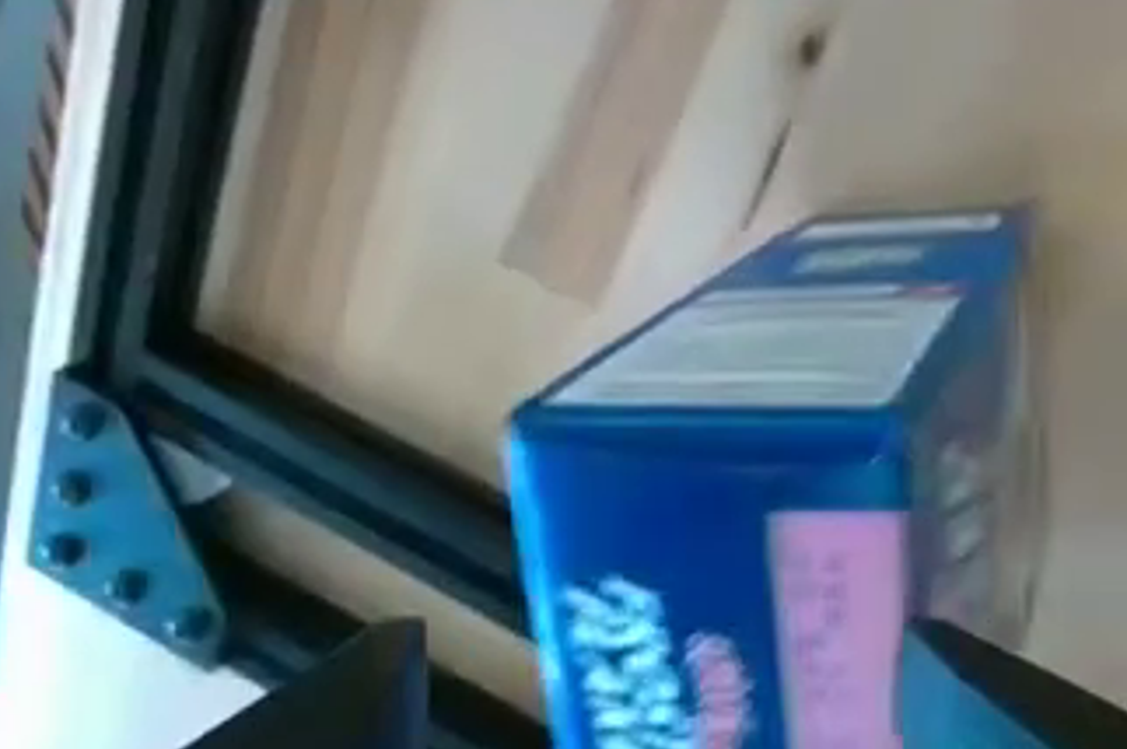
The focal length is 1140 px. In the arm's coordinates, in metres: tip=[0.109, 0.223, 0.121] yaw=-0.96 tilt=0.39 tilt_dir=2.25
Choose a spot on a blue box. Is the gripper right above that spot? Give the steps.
Blue box: pixel (771, 463)
Spot straight below the gripper: (730, 597)
Offset right in the image: about 0.004 m
Offset up in the image: about 0.016 m
Image right, in the arm's axes = (cos(yaw), sin(yaw)) = (cos(-0.96), sin(-0.96)) = (0.574, -0.819)
Image up, in the arm's axes = (-sin(yaw), cos(yaw)) = (0.819, 0.574)
Move = offset right * image right + offset up * image up = 0.004 * (0.574, -0.819) + 0.016 * (0.819, 0.574) = (0.015, 0.006) m
Goal = tip + move = (0.109, 0.223) + (0.015, 0.006) = (0.124, 0.229) m
Length of the move = sqrt(0.015^2 + 0.006^2) = 0.016 m
Lined up (within 0.02 m)? 0.016 < 0.02, so yes
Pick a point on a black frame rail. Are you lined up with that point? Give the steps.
Black frame rail: pixel (299, 453)
Spot straight below the gripper: (730, 597)
Offset right in the image: about -0.127 m
Offset up in the image: about -0.032 m, after correcting for the viewing angle (in raw pixels, the point is above the landing spot)
Image right, in the arm's axes = (cos(yaw), sin(yaw)) = (cos(-0.96), sin(-0.96)) = (0.574, -0.819)
Image up, in the arm's axes = (-sin(yaw), cos(yaw)) = (0.819, 0.574)
Move = offset right * image right + offset up * image up = -0.127 * (0.574, -0.819) + (-0.032) * (0.819, 0.574) = (-0.099, 0.086) m
Goal = tip + move = (0.109, 0.223) + (-0.099, 0.086) = (0.010, 0.309) m
Length of the move = sqrt((-0.099)^2 + 0.086^2) = 0.131 m
Lined up (within 0.02 m)? 0.131 >= 0.02, so no
